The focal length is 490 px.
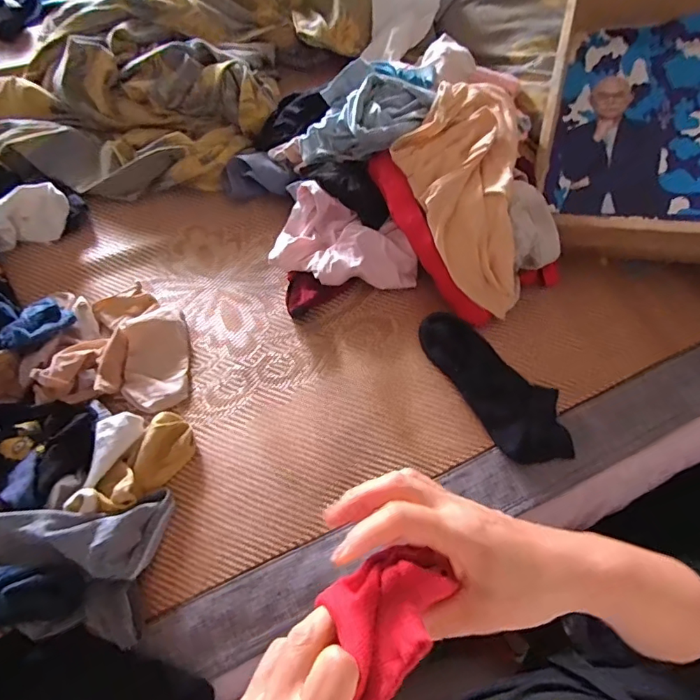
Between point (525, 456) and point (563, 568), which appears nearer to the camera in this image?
point (563, 568)

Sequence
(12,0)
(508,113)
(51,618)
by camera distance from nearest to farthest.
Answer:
(51,618)
(508,113)
(12,0)

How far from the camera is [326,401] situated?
545mm

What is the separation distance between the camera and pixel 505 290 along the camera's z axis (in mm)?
556

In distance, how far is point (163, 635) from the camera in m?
0.436

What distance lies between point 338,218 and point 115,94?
0.400m

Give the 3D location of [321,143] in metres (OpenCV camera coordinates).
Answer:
(-0.036, -0.263, 0.622)

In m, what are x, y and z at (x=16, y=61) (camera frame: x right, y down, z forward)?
(-0.615, -0.531, 0.902)

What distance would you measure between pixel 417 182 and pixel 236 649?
1.671 feet

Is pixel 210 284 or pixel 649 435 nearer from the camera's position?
pixel 649 435

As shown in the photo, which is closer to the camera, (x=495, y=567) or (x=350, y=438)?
(x=495, y=567)

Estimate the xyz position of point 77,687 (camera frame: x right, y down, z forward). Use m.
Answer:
(-0.235, 0.292, 0.423)

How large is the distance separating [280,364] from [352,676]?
0.365 m

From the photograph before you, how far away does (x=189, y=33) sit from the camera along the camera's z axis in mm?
778

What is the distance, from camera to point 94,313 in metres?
0.586

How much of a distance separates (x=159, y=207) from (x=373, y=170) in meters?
0.318

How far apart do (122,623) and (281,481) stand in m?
0.183

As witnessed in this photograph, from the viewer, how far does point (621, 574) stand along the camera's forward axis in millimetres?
283

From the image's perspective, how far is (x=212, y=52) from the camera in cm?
70.9

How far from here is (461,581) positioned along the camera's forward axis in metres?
0.283

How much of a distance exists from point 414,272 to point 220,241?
0.873ft

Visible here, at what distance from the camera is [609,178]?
67.0 cm

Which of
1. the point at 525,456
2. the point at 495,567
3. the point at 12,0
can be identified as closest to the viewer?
the point at 495,567
